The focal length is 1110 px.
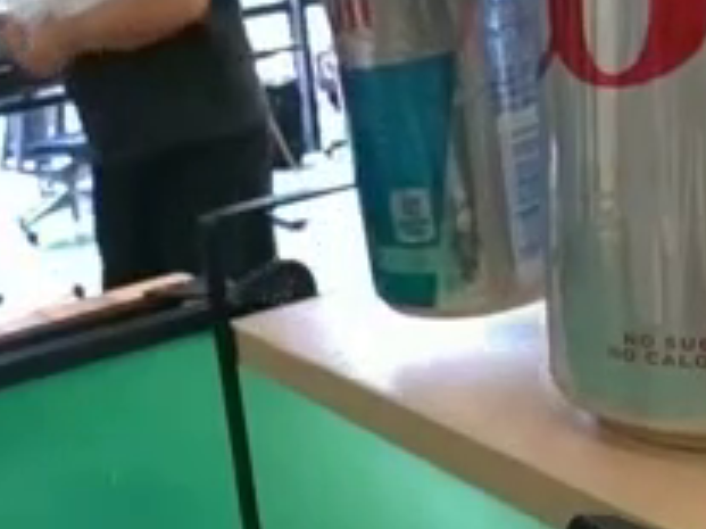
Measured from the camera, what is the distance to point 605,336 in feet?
0.711

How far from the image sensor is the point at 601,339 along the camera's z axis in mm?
218

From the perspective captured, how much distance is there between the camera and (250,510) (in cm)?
34.8

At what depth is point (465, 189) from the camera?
0.279 meters

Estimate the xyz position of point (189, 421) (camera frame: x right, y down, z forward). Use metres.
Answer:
(-0.091, 0.087, 0.615)

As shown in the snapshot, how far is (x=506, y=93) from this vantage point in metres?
0.273

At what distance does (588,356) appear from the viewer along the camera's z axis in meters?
0.221

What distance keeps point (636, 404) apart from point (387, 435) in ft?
0.198

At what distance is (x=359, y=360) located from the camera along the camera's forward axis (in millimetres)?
277

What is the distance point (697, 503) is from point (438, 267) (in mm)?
104

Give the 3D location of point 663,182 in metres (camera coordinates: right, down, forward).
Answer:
(0.049, -0.013, 0.201)

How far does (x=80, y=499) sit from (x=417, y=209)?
306mm

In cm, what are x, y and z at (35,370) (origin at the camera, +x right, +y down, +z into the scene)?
(-22.0, 7.2, 75.4)

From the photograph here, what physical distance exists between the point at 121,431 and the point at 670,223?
1.465 ft

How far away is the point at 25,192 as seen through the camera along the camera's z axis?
300.8 centimetres

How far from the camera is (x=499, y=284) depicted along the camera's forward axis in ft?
0.933

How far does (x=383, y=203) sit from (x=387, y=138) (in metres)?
0.016
